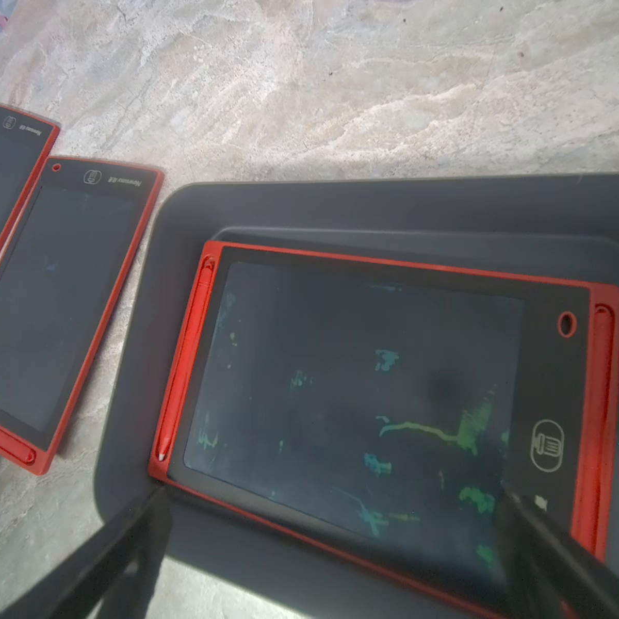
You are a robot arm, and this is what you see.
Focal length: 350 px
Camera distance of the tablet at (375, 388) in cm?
17.8
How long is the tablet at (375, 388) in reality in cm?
23.7
